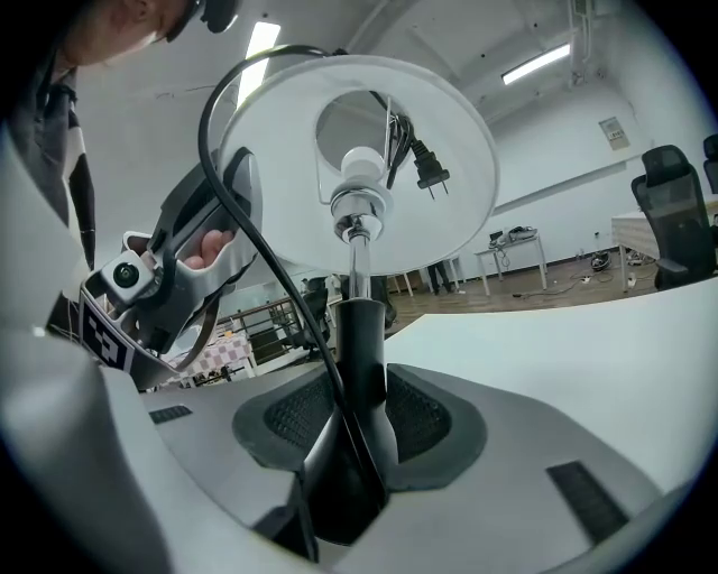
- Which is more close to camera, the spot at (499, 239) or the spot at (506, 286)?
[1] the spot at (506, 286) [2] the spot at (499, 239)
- 2
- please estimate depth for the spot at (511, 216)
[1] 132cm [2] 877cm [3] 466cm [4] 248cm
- 4
